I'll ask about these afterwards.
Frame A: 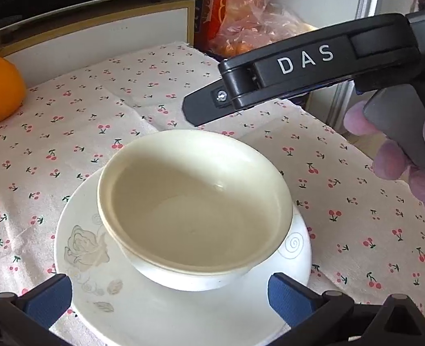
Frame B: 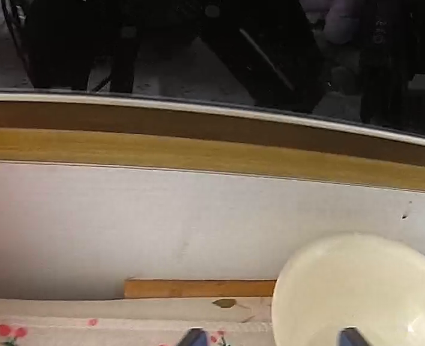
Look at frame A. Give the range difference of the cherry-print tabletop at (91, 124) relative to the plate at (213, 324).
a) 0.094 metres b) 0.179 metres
b
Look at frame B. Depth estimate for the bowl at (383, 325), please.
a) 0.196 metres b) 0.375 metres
a
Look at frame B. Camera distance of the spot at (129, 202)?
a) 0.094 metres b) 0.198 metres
b
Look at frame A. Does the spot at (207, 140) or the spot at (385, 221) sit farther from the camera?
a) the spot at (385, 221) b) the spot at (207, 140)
a
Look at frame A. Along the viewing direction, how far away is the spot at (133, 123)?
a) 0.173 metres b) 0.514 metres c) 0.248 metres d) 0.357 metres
d
